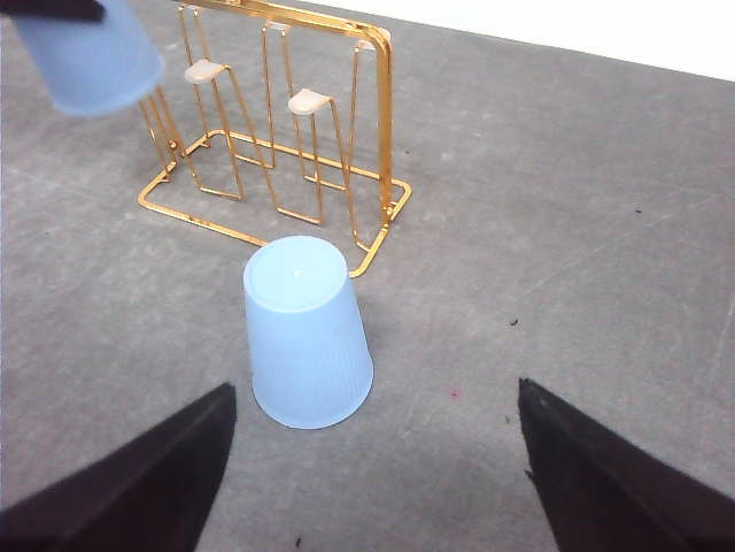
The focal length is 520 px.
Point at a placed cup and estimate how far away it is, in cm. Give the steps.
Position in the image: (310, 355)
Edge pixels: (249, 338), (362, 326)
Size in pixels = √((362 − 249)² + (338 − 326)²) = 114 px
Physical size ≈ 6.6 cm
Depth = focal length × physical size / size in pixels = 520 × 6.6 / 114 = 30.1 cm
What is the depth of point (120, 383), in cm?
35.8
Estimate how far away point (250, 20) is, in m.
0.731
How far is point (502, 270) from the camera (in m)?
0.424
